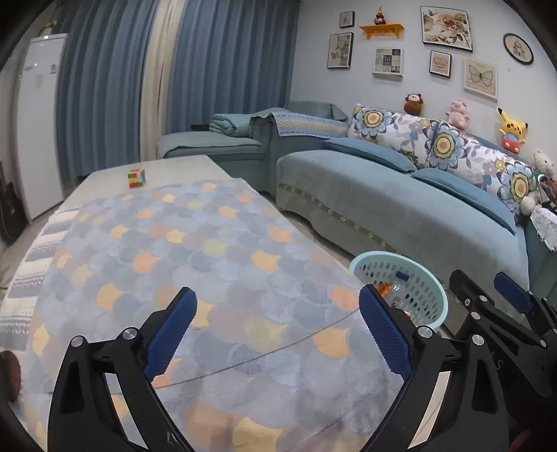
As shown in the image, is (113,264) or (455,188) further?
(455,188)

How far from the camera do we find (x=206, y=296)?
273 millimetres

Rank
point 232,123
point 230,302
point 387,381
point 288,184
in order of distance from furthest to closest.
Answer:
point 232,123 → point 288,184 → point 230,302 → point 387,381

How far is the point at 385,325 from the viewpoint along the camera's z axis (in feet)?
0.261

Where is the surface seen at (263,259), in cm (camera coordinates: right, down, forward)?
(-2.7, 4.9, 35.8)

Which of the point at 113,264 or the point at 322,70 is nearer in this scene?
the point at 113,264

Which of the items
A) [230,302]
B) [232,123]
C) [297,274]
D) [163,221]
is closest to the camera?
[230,302]

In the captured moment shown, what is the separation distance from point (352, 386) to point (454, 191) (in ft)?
3.441

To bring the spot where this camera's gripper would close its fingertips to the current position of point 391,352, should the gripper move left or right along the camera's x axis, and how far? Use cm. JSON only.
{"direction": "right", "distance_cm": 4.7}

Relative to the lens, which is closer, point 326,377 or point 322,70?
point 326,377

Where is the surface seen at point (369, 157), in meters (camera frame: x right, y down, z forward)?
(0.548, -0.443, 1.168)

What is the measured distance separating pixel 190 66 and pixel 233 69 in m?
0.485

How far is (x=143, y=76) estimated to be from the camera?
137.7cm

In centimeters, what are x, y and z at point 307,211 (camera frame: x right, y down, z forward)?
(16.3, -11.1, 123.3)

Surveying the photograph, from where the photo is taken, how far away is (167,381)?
0.511ft

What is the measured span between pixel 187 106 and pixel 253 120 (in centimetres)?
97.0

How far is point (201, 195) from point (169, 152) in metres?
0.770

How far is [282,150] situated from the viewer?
133.4 cm

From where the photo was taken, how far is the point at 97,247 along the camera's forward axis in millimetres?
316

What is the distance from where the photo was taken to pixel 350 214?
0.958 m

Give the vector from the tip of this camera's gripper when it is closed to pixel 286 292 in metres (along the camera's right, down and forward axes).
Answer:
(0.011, 0.054, 0.165)

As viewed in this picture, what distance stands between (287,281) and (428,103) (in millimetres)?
1721

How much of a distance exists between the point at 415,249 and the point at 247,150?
3.844ft

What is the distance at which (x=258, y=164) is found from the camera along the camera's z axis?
1473 mm

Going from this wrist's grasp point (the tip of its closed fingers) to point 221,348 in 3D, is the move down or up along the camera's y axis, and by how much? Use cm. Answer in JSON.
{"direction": "down", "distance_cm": 9.7}

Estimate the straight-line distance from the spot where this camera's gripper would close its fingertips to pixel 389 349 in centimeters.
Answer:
7.7

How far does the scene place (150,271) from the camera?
11.58 inches
